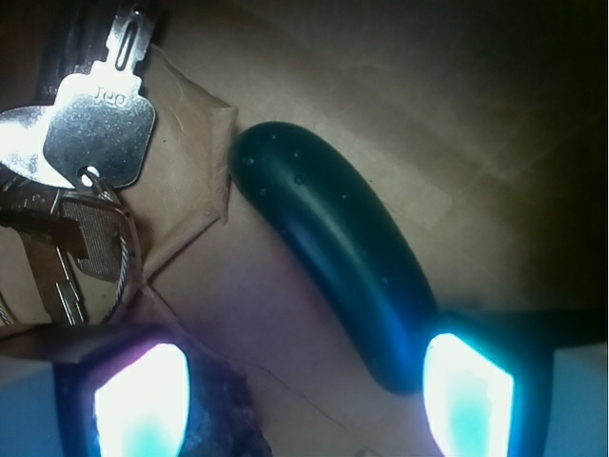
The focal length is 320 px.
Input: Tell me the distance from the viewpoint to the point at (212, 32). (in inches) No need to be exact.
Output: 3
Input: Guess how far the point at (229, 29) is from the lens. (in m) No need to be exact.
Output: 0.08
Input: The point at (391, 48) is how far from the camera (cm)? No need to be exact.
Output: 8
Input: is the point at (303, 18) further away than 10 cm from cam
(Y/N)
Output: N.
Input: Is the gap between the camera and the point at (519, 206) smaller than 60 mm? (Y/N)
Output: N.
